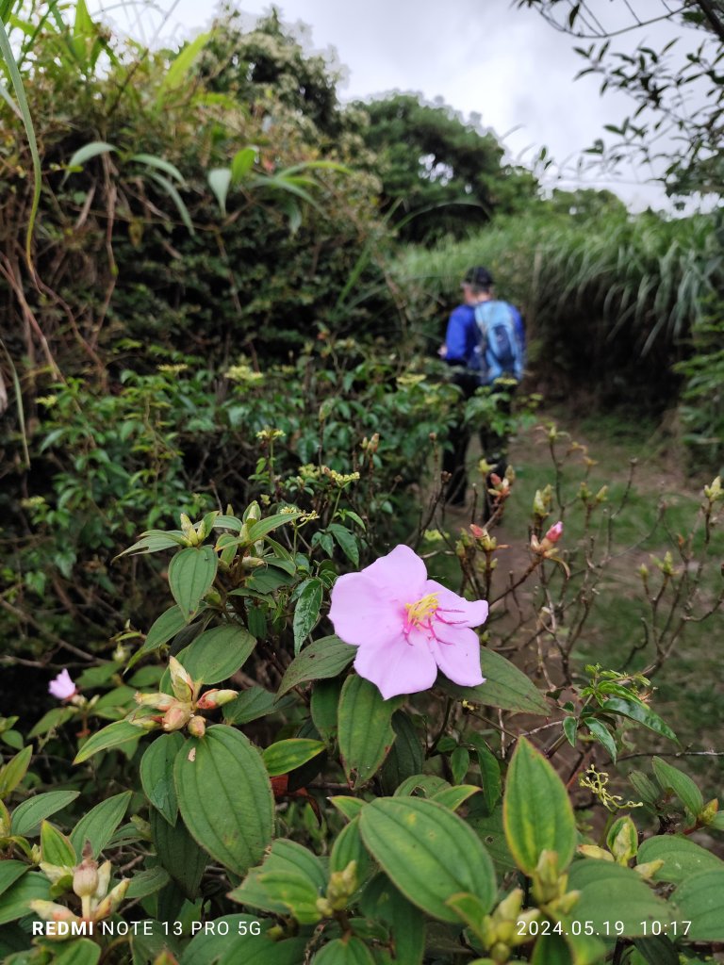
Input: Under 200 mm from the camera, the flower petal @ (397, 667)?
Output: nope
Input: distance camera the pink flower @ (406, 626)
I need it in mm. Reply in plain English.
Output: 331 mm, roughly.
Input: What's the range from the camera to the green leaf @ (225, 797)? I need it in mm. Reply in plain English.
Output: Roughly 298 mm.
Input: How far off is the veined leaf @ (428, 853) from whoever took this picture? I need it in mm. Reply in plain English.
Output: 252 mm from the camera.
